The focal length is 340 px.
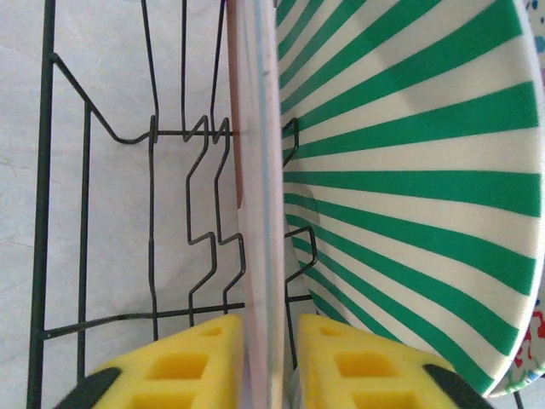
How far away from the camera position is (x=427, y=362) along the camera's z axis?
64mm

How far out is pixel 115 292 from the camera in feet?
0.84

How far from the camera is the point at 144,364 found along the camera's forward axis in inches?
2.54

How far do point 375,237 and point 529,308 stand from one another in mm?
76

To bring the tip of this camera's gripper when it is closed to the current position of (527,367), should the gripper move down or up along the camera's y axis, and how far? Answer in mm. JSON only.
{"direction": "down", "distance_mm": 21}

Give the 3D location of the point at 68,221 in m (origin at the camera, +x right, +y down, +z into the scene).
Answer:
(-0.156, 0.012, 0.260)

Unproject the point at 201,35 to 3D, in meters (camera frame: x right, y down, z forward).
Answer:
(-0.068, -0.176, 0.343)

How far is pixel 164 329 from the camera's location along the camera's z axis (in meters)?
0.26

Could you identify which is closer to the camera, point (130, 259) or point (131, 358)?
point (131, 358)

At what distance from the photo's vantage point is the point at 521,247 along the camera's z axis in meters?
0.08

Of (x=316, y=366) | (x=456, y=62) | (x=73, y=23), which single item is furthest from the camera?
(x=73, y=23)

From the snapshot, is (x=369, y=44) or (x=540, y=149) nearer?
(x=540, y=149)

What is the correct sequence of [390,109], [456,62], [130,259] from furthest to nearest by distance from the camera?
1. [130,259]
2. [390,109]
3. [456,62]

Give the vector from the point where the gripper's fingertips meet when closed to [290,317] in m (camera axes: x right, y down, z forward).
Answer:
(0.019, 0.059, 0.189)

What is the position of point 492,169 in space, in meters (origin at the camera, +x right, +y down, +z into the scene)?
(0.057, -0.009, 0.084)

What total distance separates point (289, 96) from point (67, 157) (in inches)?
7.37

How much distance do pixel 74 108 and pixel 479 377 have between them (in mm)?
325

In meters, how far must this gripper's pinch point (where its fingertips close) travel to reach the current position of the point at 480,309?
0.06

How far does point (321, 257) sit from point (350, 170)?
0.278 ft

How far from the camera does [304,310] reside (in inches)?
11.24

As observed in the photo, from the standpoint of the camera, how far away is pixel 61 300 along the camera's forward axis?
0.24m

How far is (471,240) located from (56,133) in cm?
30.3

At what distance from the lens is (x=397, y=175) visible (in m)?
0.13

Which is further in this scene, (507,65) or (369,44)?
(369,44)

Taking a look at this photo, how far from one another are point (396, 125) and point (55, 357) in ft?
0.87

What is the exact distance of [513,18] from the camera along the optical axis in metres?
0.07

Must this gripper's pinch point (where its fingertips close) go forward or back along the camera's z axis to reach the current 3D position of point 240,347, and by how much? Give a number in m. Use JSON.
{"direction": "back", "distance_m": 0.019}
